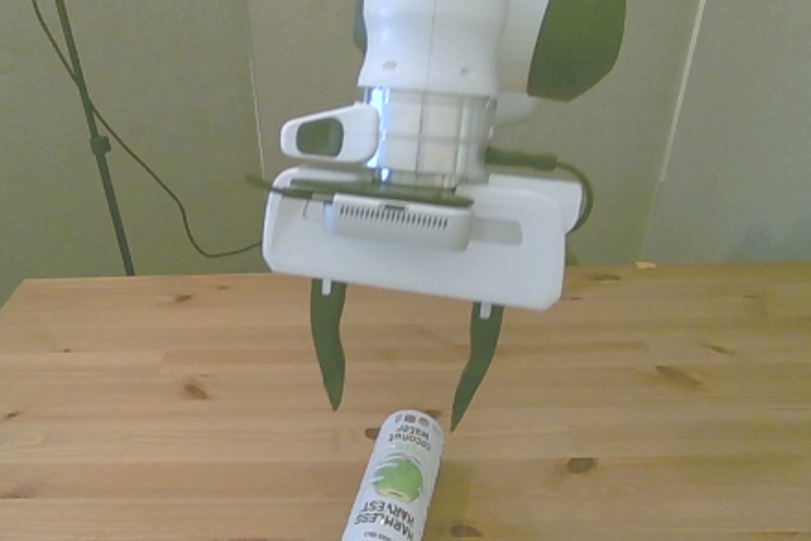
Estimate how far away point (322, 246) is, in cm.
48.1
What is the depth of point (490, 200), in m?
0.44
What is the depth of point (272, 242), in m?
0.49
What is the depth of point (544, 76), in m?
0.49
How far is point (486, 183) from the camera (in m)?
0.44
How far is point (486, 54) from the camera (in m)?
0.42
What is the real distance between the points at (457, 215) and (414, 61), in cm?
9.7
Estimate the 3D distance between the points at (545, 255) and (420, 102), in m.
0.12
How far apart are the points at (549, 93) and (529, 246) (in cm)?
12.9
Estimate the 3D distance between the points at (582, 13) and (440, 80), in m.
0.13
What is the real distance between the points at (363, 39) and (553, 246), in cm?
18.5
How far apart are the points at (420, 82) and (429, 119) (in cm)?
2.1
